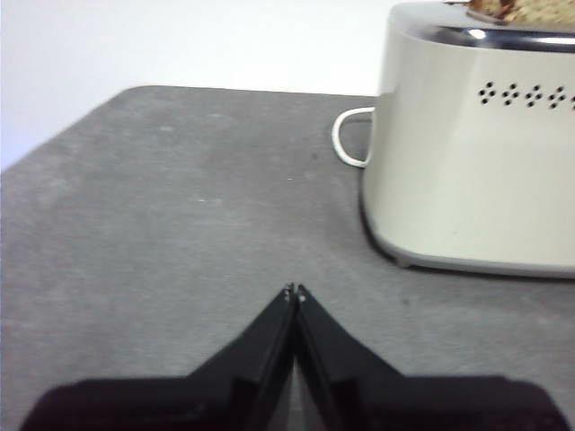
### Give the pixel coordinates of the toaster.
(x=476, y=153)

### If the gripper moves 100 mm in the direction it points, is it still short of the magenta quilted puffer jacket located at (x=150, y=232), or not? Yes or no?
magenta quilted puffer jacket not visible

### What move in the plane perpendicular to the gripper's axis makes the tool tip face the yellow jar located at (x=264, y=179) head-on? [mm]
yellow jar not visible

